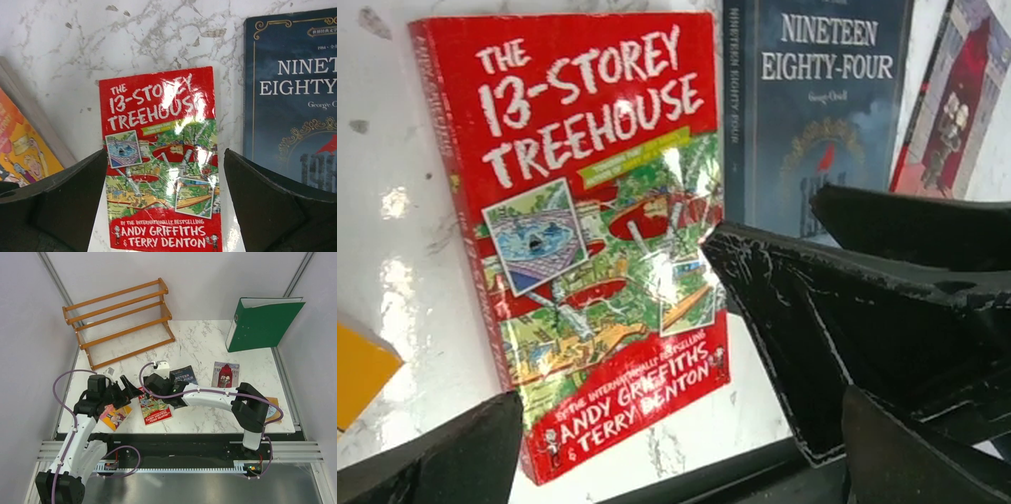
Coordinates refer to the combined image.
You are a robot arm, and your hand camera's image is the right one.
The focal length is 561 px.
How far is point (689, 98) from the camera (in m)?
0.259
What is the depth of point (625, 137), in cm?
24.2
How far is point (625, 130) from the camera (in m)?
0.241
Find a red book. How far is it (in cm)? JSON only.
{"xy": [592, 229], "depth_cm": 24.5}
